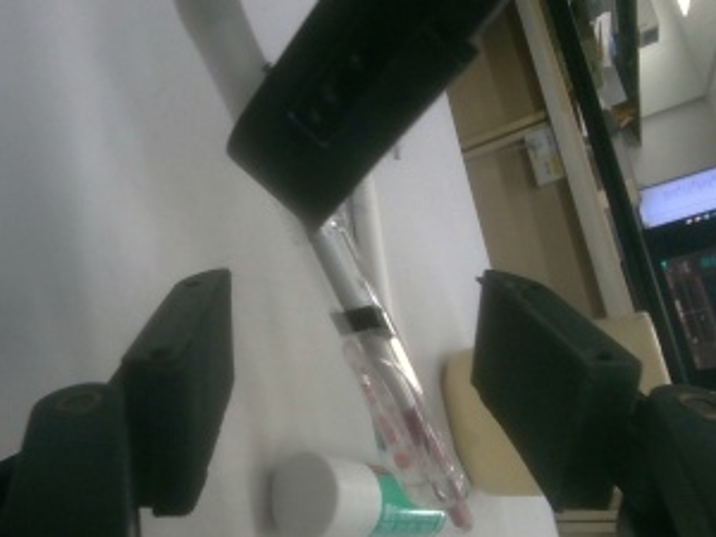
The camera depth at the pen at (375, 368) is 11.3 centimeters.
The camera depth at pixel (340, 289) is 10.8 centimeters.
The camera depth at the tube at (344, 497) is 14.9 centimeters.
The camera depth at pixel (454, 230) is 43.4 centimeters.
The camera depth at the cup at (478, 440) is 29.2 centimeters.
The camera depth at pixel (225, 70) is 9.1 centimeters.
